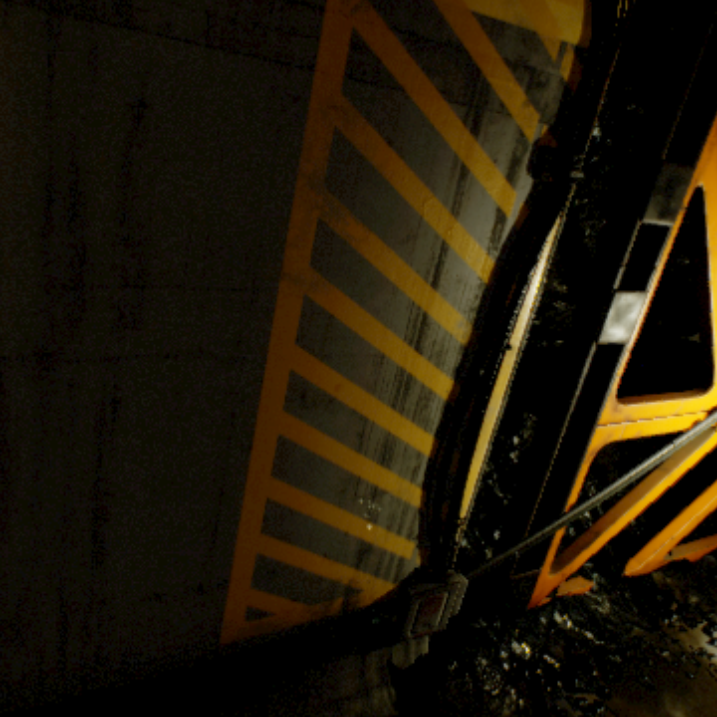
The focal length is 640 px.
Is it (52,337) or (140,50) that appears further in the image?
(52,337)

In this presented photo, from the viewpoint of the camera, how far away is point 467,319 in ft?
14.8

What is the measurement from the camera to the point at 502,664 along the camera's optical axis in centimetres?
619

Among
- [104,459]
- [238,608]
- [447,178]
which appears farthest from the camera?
[238,608]

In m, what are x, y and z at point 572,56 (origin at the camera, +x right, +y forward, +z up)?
(1.35, 3.97, 1.91)

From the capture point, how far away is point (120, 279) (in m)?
3.19

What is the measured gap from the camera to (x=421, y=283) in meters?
4.17

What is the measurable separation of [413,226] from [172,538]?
249cm

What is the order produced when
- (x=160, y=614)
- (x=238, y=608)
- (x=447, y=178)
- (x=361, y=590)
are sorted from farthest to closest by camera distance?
(x=361, y=590), (x=238, y=608), (x=160, y=614), (x=447, y=178)

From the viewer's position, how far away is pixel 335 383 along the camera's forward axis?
418cm

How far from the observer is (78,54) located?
2.67 metres

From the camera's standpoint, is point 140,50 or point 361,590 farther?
point 361,590

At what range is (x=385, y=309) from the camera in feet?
13.5

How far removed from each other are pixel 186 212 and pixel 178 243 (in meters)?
0.17

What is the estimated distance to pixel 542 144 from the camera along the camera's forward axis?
416cm

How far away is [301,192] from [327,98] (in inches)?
19.9

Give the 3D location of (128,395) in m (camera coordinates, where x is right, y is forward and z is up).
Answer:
(-1.26, 3.49, -0.20)

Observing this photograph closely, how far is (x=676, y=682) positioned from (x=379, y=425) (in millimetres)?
4662

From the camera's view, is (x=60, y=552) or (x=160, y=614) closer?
(x=60, y=552)

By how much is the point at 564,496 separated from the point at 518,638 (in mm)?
1535

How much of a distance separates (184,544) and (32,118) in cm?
267

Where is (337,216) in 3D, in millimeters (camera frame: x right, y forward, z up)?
(-121, 3641, 824)

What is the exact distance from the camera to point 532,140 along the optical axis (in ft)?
13.5
